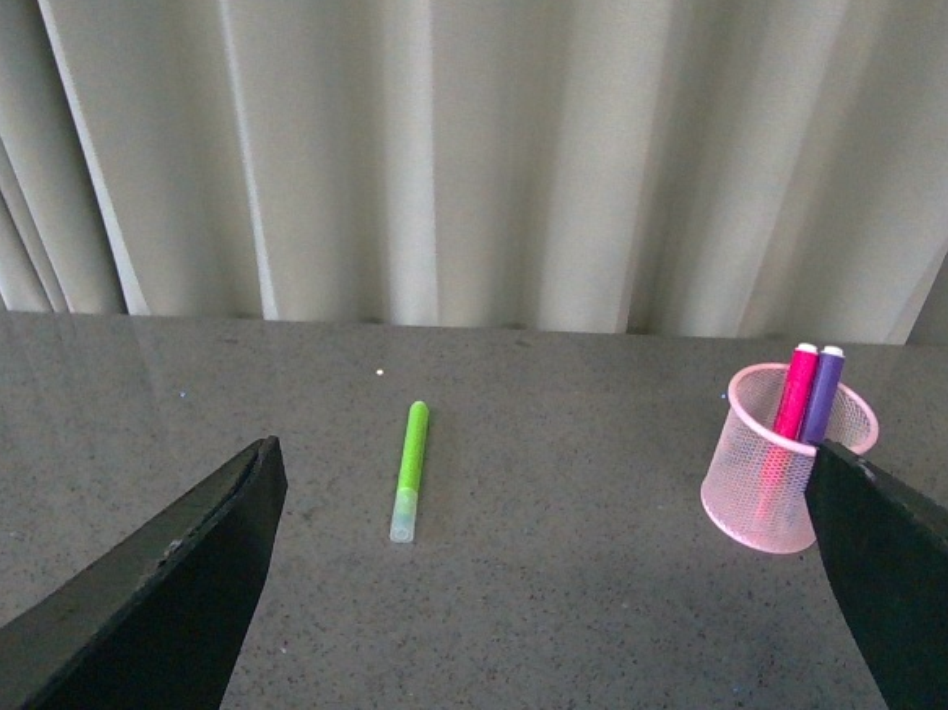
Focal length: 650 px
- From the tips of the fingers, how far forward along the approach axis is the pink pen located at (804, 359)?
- 23.4 cm ahead.
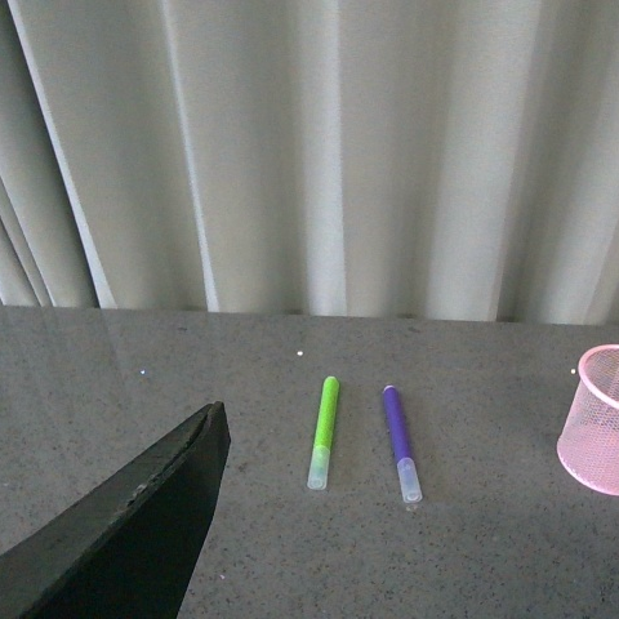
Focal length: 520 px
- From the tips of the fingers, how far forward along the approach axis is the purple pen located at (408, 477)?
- 22.6 cm ahead.
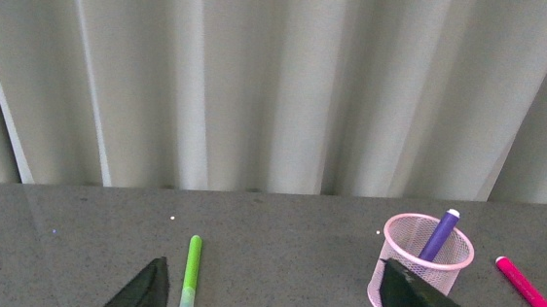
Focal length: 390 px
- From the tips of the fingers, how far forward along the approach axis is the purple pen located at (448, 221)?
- 27.0 cm ahead.
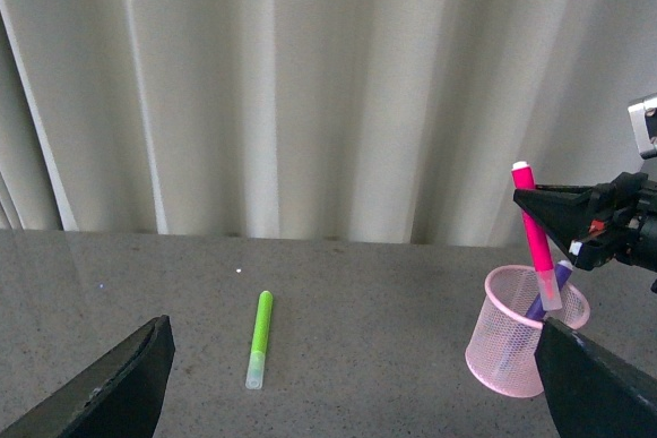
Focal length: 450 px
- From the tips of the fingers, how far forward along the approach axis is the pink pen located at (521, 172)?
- 24.3 cm ahead.
